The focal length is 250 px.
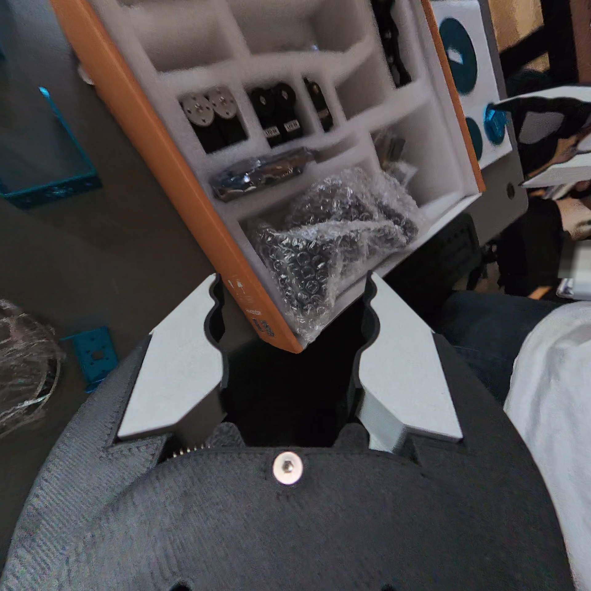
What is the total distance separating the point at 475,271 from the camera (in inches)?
57.40

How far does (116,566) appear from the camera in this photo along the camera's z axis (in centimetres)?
3.9

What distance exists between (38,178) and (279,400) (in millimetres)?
267

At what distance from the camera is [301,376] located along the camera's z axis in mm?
265

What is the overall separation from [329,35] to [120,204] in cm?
28.1

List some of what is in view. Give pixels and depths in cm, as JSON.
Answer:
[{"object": "open orange box", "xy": [179, 179], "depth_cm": 15.9}, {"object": "grey table", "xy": [105, 243], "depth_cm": 20.0}]

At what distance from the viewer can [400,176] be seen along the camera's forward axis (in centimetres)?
32.7

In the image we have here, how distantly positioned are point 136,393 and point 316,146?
0.747ft

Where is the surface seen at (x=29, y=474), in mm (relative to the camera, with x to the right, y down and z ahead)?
(-191, 129, 179)

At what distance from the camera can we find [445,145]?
1.003 feet

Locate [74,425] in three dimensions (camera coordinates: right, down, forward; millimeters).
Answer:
(-56, 33, 63)

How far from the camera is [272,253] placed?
0.597 feet

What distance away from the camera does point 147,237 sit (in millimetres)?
214

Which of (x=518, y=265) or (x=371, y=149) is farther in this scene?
(x=518, y=265)

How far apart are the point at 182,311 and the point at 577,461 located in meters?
0.283

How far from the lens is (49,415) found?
0.184 m

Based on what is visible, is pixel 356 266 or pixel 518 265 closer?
pixel 356 266
